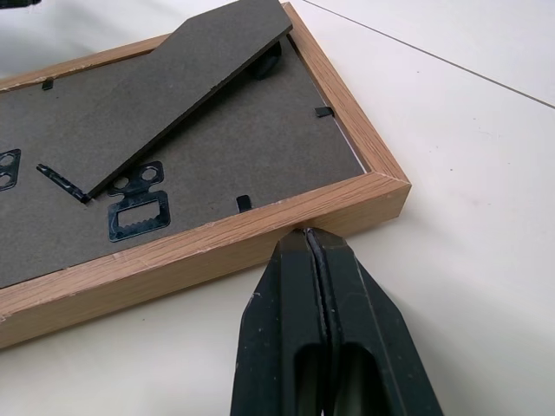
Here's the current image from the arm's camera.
The spot at [77, 82] is at a depth of 0.15 m.
The direct distance between the spot at [509, 388] and the spot at [55, 189] works out to 0.15 m.
The z-distance from the camera to the spot at [397, 176] is 0.10 m.
Between the spot at [509, 388] and the spot at [534, 81], the greater distance from the camera belongs to the spot at [534, 81].
